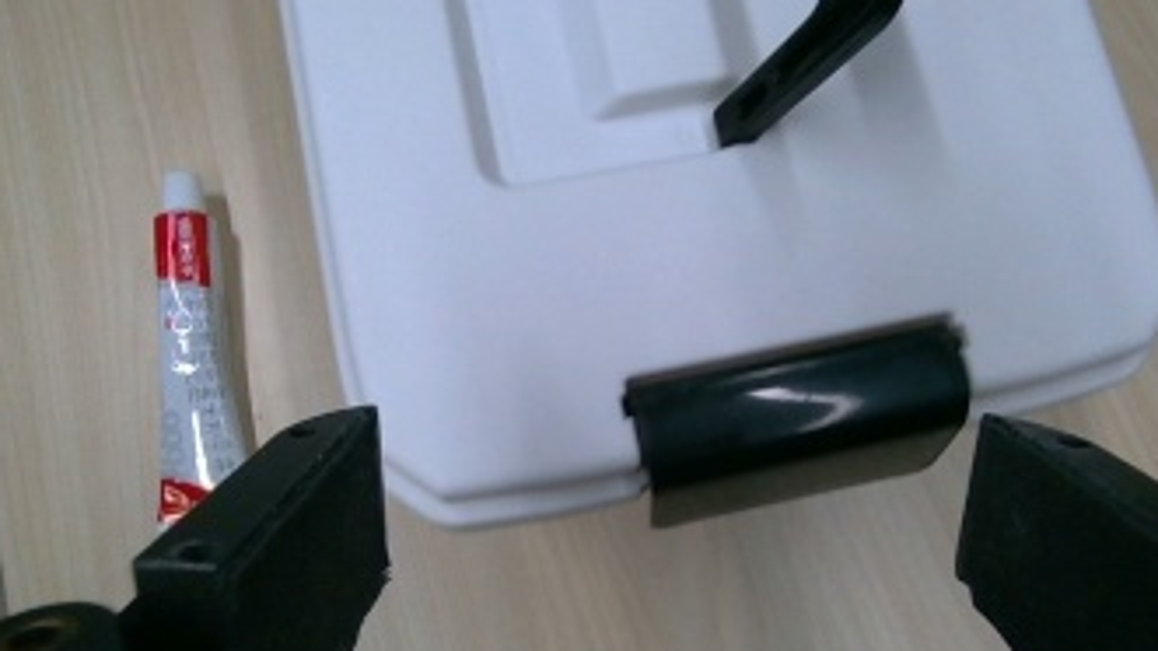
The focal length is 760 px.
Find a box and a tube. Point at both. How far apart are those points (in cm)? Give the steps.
Box: pixel (697, 201), depth ≈ 15.6 cm
Tube: pixel (194, 362), depth ≈ 27.8 cm
Difference across the image ≈ 17.1 cm
Depth difference = 27.8 - 15.6 = 12.2 cm
Total distance = sqrt(difference across the image^2 + depth difference^2) = sqrt(17.1^2 + 12.2^2) = 21.0 cm
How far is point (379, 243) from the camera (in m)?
0.151
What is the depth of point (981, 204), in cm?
15.8
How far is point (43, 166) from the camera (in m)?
0.304
